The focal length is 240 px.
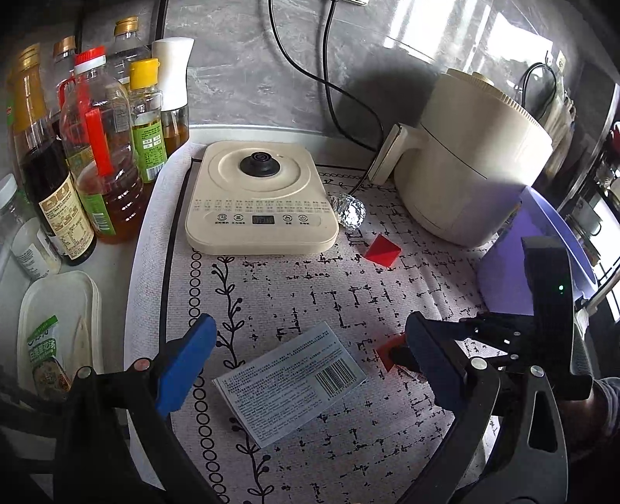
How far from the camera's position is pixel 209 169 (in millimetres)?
292

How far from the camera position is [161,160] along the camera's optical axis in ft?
0.81

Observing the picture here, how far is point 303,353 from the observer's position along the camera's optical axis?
0.581ft

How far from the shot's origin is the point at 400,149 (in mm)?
319

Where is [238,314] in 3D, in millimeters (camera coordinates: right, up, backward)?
(-66, -61, -208)

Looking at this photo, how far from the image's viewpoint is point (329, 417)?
0.17 metres

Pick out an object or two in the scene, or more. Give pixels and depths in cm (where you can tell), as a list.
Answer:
- light blue barcoded box [291, 381]: 15.9 cm
- wrapper [387, 353]: 19.2 cm
- cream air fryer [472, 154]: 24.3 cm
- white lidded tub [58, 330]

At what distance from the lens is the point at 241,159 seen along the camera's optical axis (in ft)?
1.06

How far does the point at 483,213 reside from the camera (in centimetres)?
29.0

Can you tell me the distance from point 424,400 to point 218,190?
1.077 ft

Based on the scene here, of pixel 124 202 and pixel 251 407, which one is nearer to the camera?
pixel 251 407

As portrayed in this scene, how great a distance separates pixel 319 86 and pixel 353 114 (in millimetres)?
83

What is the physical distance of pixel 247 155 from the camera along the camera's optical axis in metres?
0.33

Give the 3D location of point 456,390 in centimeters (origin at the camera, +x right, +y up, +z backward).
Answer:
(5.1, -4.9, -6.0)

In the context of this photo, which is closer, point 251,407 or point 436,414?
point 251,407

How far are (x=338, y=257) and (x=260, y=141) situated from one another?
0.782ft

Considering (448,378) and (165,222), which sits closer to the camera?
(448,378)

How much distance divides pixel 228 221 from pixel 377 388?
22.3 centimetres
